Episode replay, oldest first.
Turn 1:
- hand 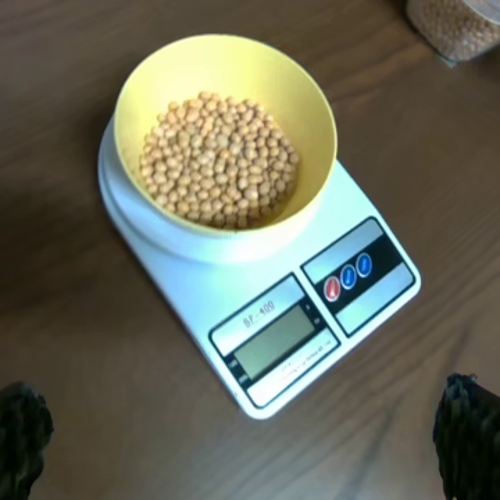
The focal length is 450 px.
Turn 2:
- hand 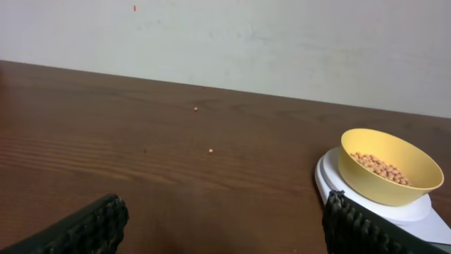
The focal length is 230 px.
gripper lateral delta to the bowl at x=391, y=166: Right: 24.3 cm.
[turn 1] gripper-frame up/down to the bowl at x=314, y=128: Up: 2.0 cm.
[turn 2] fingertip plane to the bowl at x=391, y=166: 20.6 cm.
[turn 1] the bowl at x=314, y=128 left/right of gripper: Right.
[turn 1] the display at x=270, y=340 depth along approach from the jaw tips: 15.1 cm.
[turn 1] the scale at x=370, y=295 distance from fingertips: 21.9 cm.
